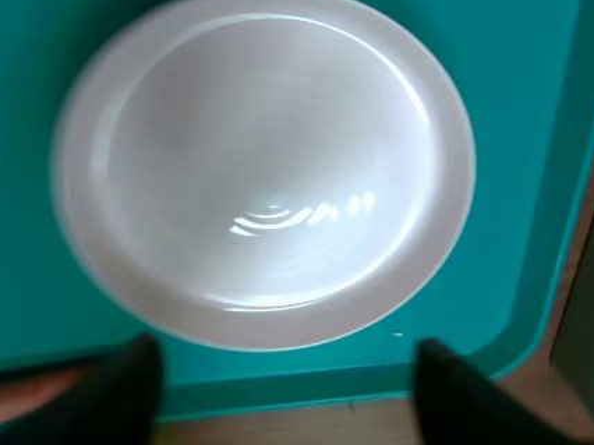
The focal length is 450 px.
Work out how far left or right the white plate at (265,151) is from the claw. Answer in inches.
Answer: 0.4 left
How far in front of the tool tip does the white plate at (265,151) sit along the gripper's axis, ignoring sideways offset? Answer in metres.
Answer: 0.128
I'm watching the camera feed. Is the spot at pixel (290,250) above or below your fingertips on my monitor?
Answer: above
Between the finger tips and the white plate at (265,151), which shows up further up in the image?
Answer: the white plate at (265,151)
